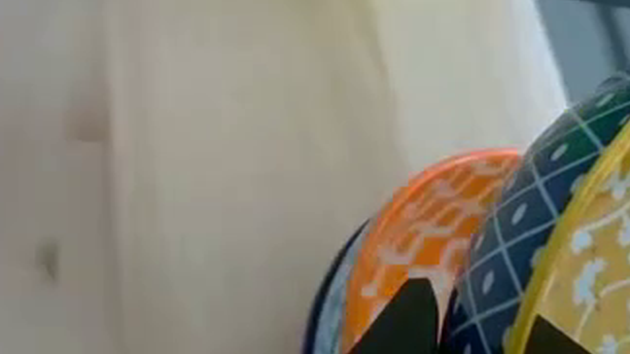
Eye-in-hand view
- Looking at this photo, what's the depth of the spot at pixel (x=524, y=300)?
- 0.07 m
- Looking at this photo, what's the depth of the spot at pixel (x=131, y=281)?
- 0.20 m
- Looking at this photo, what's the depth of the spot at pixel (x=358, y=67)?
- 0.26 m
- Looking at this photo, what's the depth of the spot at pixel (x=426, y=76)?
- 0.26 m
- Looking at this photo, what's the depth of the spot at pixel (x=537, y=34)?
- 0.29 m
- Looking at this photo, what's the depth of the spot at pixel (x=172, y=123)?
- 0.23 m
